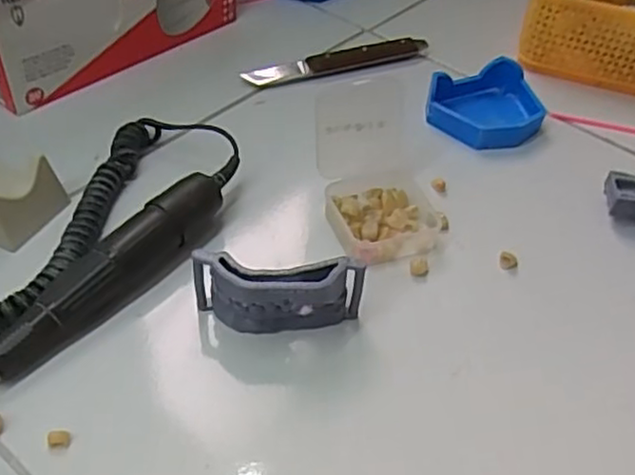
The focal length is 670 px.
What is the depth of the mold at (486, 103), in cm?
46.3
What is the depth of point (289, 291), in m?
0.311
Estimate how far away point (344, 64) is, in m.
0.490
